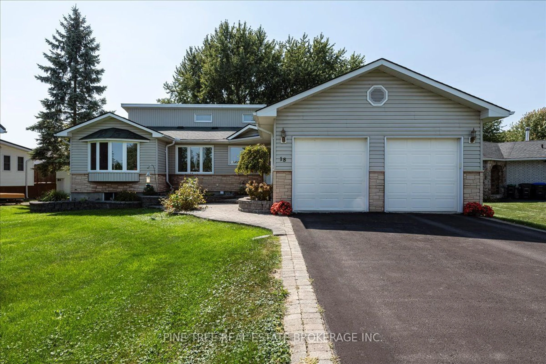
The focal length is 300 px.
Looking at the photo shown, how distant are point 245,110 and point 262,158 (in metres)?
10.4

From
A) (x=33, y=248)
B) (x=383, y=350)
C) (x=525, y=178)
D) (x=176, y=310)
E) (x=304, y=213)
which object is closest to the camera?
(x=383, y=350)

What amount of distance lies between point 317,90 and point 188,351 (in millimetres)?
8389

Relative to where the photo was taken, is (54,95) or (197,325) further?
(54,95)

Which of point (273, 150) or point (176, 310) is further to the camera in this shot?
point (273, 150)

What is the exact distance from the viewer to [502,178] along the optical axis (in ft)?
66.4

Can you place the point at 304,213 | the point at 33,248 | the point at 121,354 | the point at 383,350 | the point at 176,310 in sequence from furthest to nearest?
1. the point at 304,213
2. the point at 33,248
3. the point at 176,310
4. the point at 121,354
5. the point at 383,350

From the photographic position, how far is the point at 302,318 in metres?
2.82

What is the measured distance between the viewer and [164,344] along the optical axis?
291 centimetres

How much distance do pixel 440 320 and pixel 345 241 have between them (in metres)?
3.12

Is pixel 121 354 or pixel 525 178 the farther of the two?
pixel 525 178

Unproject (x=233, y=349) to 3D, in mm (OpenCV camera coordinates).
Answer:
(-338, 1436, 2555)

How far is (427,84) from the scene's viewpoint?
30.5ft

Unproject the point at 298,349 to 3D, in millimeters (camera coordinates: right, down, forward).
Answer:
(201, 1329, 2361)

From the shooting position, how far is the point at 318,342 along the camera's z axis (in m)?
2.46

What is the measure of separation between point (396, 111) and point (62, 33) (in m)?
24.2

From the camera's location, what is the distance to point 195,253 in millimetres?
5582

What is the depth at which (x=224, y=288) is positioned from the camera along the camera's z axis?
384cm

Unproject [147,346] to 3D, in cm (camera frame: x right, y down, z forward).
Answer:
(-123, 162, 293)

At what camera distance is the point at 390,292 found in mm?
3465

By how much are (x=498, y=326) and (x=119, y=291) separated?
4621 millimetres

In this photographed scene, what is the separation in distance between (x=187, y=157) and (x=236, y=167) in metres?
3.58

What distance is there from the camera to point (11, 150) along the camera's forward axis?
23688 millimetres
